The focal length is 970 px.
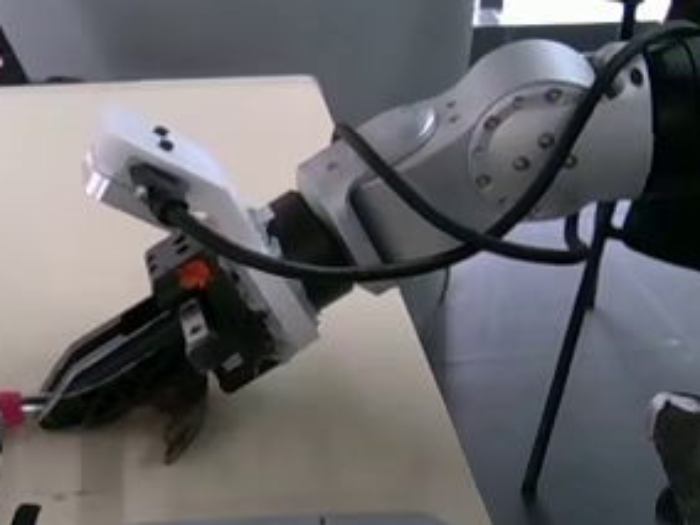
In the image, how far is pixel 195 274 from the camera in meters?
0.341

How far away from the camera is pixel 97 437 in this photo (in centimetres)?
37.2

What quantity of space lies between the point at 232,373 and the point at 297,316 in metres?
0.032

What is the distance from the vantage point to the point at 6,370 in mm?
405

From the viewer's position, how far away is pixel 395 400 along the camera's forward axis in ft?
1.312

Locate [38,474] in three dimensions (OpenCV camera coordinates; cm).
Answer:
(-11.8, 8.0, 35.3)

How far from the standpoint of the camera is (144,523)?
30.5cm

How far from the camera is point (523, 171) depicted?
345mm

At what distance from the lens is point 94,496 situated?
13.54 inches

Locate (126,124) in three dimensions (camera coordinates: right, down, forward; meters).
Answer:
(-0.075, -0.046, 0.325)

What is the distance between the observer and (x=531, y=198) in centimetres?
34.4

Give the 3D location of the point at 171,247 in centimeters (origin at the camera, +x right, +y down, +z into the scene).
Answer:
(-6.6, -0.5, 35.7)

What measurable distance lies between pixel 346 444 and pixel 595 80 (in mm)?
159

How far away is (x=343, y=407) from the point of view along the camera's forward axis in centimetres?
39.4
